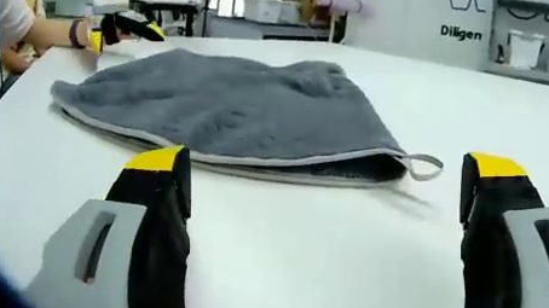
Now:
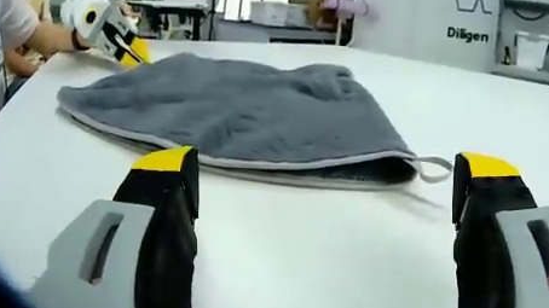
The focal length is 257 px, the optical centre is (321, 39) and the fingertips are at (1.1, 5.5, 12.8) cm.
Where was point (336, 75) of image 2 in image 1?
[328, 72]
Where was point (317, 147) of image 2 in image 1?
[307, 144]
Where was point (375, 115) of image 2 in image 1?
[366, 112]
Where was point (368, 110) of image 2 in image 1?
[358, 107]
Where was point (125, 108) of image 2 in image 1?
[117, 103]
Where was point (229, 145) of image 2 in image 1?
[219, 141]
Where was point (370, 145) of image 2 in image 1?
[360, 142]
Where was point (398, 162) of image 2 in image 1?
[388, 159]
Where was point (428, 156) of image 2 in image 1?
[418, 154]
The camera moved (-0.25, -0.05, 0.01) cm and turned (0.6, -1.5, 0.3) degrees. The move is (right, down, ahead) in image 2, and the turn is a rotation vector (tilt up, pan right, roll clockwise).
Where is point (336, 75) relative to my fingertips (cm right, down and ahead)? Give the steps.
Match in image 1: (328, 72)
Lens distortion: small
Corrected for the turn = (328, 72) rotated by (-0.6, 1.5, -0.3) degrees = (335, 75)
Parallax in x = 335 - 336 = -1 px, too small to triangulate
Estimated depth: about 36.5 cm
Right of the camera = (x - centre x) * depth / focal length = (336 - 321) * 36.5 / 257 = 2.1 cm
Down from the camera = (y - centre y) * depth / focal length = (75 - 39) * 36.5 / 257 = 5.1 cm
Offset = (right, down, depth) - fingertips = (2.1, 5.1, 36.5) - (1.1, 5.5, 12.8) = (1.0, -0.4, 23.7) cm
Between the fingers? no
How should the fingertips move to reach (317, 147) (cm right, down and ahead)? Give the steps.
Match in image 1: (307, 144)
Lens distortion: small
Corrected for the turn = (307, 144) rotated by (-0.6, 1.5, -0.3) degrees = (314, 147)
Parallax in x = 314 - 317 = -3 px, too small to triangulate
Estimated depth: about 19.2 cm
Right of the camera: about -0.4 cm
Down from the camera: about 8.7 cm
Offset = (right, down, depth) - fingertips = (-0.4, 8.7, 19.2) - (1.1, 5.5, 12.8) = (-1.5, 3.2, 6.4) cm
Between the fingers? no
